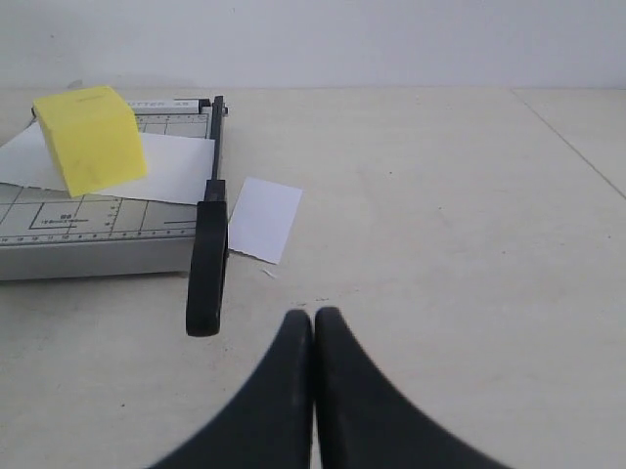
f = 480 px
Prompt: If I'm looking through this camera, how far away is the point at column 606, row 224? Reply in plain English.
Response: In camera coordinates, the point at column 606, row 224 has a depth of 45.0 cm.

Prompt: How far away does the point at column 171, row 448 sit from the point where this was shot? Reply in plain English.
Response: Along the camera's viewing axis, the point at column 171, row 448 is 26.9 cm out.

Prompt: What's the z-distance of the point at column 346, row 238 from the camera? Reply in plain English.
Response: The distance from the camera to the point at column 346, row 238 is 42.0 cm.

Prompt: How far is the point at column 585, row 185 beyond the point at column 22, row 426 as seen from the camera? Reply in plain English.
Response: The distance from the camera to the point at column 585, row 185 exceeds that to the point at column 22, row 426 by 22.7 cm.

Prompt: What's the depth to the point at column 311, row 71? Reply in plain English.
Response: As far as I can tell, the point at column 311, row 71 is 67.5 cm from the camera.

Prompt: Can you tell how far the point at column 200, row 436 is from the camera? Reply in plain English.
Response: In this image, the depth of the point at column 200, row 436 is roughly 6.8 cm.

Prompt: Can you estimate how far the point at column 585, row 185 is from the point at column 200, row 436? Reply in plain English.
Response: The straight-line distance between the point at column 200, row 436 and the point at column 585, row 185 is 53.2 cm.

